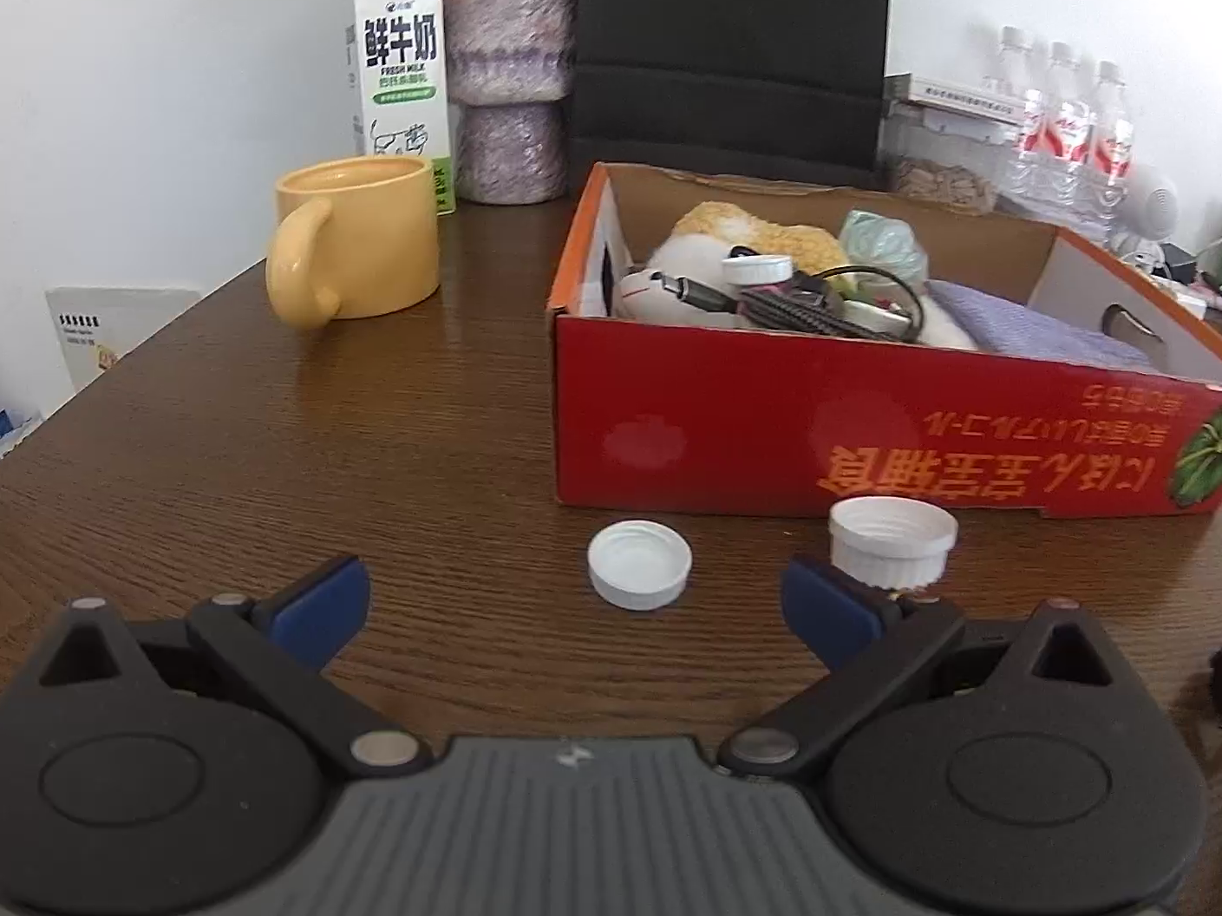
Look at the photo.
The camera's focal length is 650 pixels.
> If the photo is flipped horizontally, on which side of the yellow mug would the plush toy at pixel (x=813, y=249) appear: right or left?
left
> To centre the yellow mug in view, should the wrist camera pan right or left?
left
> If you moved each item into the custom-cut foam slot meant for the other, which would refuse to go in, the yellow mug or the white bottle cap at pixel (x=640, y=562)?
the yellow mug
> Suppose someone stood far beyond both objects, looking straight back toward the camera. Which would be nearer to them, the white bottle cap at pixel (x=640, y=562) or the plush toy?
the plush toy
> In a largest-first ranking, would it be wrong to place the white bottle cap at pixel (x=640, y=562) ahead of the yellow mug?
yes
